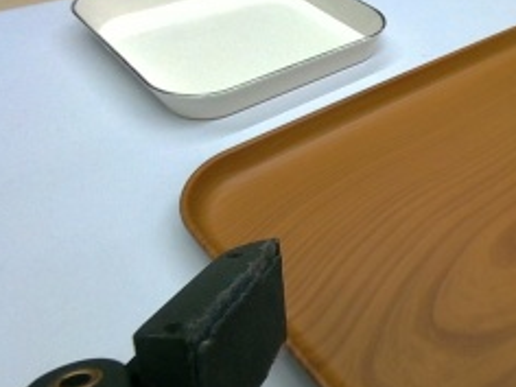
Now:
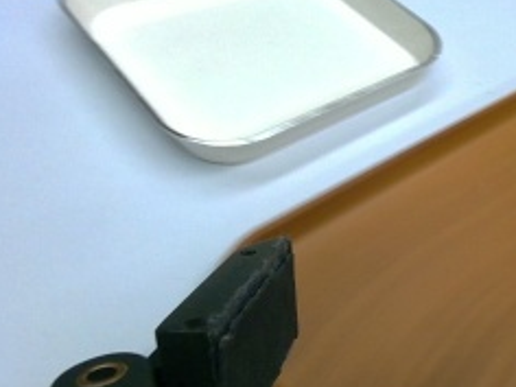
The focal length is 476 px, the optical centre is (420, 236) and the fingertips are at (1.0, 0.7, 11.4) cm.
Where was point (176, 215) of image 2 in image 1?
[161, 156]
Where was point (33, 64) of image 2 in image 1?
[51, 59]
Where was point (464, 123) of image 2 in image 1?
[403, 76]
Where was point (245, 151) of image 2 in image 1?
[220, 106]
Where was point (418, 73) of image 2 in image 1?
[364, 43]
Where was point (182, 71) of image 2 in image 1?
[171, 55]
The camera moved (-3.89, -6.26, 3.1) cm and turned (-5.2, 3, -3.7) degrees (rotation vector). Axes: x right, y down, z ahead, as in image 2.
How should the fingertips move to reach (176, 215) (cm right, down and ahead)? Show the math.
Same point in image 1: (161, 156)
Lens distortion: small
Corrected for the turn = (161, 156) rotated by (5.2, -3, 3.7) degrees = (129, 89)
Shift in y = 89 - 215 = -126 px
Pixels from centre = 89 - 236 = -147 px
Depth = (focal length · move down - pixels from centre · move ahead) / shift = (476 · (-6.26) - (-147) · 3.1) / (-126) = (-2979.76 - (-455.7)) / (-126) = -2524.06 / (-126) = 20.0 cm
Right of the camera = (x - centre x) · depth / focal length = (176 - 420) · 20.0 / 476 = -10.3 cm
Down from the camera = (y - centre y) · depth / focal length = (215 - 236) · 20.0 / 476 = -0.9 cm
From the fingertips = (right, down, depth) - fingertips = (-10.3, -0.9, 20.0) - (1.0, 0.7, 11.4) = (-11.3, -1.6, 8.6) cm
If I closed now, would that point be between the fingertips? no
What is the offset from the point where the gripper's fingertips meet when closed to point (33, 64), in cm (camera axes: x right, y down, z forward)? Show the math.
Same point in image 1: (51, 59)
Lens distortion: small
Corrected for the turn = (51, 59) rotated by (5.2, -3, 3.7) degrees = (7, -28)
Shift in y = -28 - 64 = -92 px
Pixels from centre = -28 - 236 = -264 px
Depth = (focal length · move down - pixels from centre · move ahead) / shift = (476 · (-6.26) - (-264) · 3.1) / (-92) = (-2979.76 - (-818.4)) / (-92) = -2161.36 / (-92) = 23.5 cm
Right of the camera ≈ -19.3 cm
Down from the camera ≈ -8.6 cm
From the fingertips = (right, down, depth) - fingertips = (-19.3, -8.6, 23.5) - (1.0, 0.7, 11.4) = (-20.3, -9.3, 12.1) cm
If I closed now, would that point be between the fingertips? no
